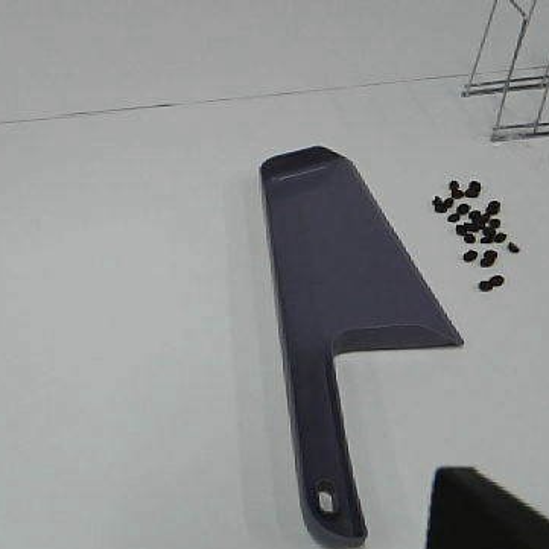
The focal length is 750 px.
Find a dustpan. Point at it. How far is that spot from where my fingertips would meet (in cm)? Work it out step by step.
Where the fingertips would meet: at (197, 529), depth ≈ 12.1 cm
Dustpan: at (355, 272), depth ≈ 49.3 cm
Ahead = object depth - fingertip depth = 49.3 - 12.1 = 37.2 cm
Right of the fingertips ≈ 10.3 cm
Down from the fingertips ≈ -7.0 cm
Distance = √(ahead² + right² + down²) = √(37.2² + 10.3² + (-7.0)²) = 39.2 cm
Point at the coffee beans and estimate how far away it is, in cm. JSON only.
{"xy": [478, 228], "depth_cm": 51.9}
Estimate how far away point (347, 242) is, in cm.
51.0
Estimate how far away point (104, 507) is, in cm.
39.2
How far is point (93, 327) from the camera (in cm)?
47.4
